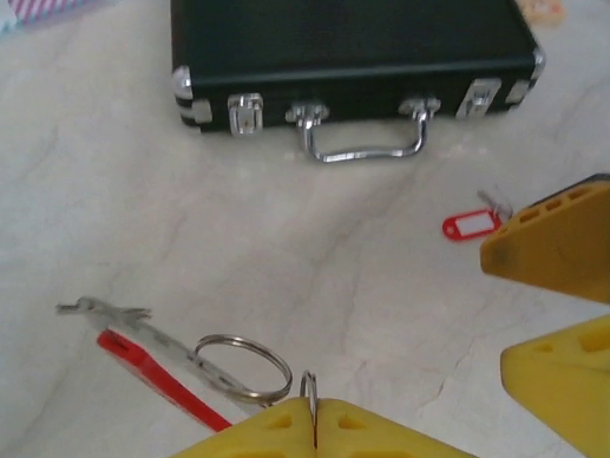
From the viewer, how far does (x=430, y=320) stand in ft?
1.087

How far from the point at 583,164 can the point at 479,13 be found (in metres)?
0.160

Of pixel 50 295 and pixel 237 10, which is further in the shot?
pixel 237 10

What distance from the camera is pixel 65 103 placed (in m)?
0.409

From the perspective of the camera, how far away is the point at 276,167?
38.8 cm

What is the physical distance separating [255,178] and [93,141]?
140mm

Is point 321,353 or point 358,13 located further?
point 358,13

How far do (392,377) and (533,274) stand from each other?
132 millimetres

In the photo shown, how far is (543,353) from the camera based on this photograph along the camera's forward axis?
127 millimetres

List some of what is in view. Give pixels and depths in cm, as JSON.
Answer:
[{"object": "black case", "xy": [347, 25], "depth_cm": 37.8}, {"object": "desk", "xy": [295, 261], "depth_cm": 34.8}]

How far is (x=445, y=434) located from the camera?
0.294 meters

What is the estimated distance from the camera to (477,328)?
33.0 centimetres

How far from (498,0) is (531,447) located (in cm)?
36.0

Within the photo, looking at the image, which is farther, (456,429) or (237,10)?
(237,10)

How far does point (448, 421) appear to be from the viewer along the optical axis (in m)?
0.298

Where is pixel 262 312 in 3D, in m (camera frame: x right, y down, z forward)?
(-0.030, 0.059, 0.328)

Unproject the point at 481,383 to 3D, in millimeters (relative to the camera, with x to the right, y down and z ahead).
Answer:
(122, 106, 312)

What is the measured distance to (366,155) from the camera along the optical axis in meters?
0.387
